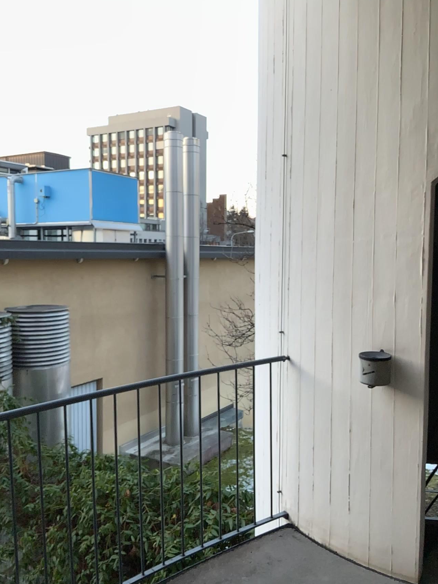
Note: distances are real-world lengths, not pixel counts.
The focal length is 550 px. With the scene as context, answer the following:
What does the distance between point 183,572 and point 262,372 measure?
1251 mm

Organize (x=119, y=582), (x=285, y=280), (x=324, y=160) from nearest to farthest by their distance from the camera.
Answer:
(x=119, y=582)
(x=324, y=160)
(x=285, y=280)

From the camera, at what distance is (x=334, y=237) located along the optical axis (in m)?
2.93

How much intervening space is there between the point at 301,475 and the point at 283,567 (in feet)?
1.69

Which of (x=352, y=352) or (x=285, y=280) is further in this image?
(x=285, y=280)

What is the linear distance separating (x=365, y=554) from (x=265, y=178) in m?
2.27

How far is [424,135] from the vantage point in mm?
2573

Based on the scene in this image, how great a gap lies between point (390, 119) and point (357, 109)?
0.20m

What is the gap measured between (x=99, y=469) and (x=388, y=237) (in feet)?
5.86

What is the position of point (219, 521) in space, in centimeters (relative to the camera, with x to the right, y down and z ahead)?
(0, 127, 304)

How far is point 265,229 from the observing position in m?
3.59

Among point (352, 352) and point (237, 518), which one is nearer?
point (352, 352)

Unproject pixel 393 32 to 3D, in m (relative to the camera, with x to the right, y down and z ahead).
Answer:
(0.85, -1.26, 2.63)

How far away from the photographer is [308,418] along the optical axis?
3129mm

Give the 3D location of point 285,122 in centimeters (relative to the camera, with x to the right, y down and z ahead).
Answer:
(40, -102, 327)

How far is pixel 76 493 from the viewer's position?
246 centimetres

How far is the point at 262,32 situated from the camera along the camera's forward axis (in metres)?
3.45

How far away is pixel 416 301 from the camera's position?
8.69 ft

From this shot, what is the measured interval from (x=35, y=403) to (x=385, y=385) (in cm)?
165

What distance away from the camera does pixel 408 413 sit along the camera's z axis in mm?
2723

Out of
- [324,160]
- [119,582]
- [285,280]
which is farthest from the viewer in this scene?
[285,280]

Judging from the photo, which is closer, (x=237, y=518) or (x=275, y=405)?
(x=237, y=518)

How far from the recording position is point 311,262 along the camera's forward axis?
308 cm
